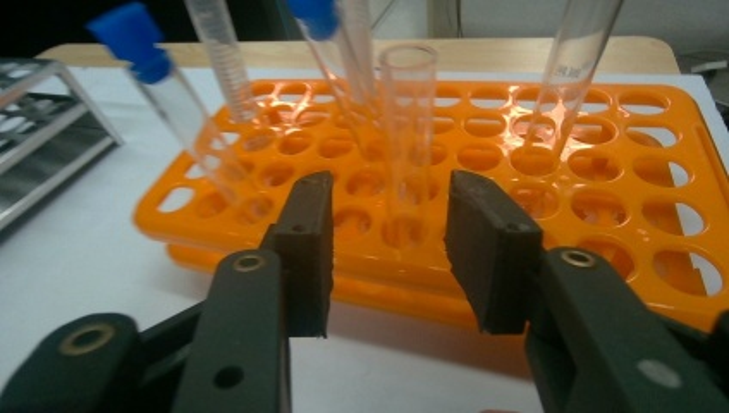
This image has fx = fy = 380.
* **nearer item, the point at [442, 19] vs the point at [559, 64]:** the point at [559, 64]
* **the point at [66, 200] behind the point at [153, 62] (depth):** 155 mm
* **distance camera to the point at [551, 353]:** 73 mm
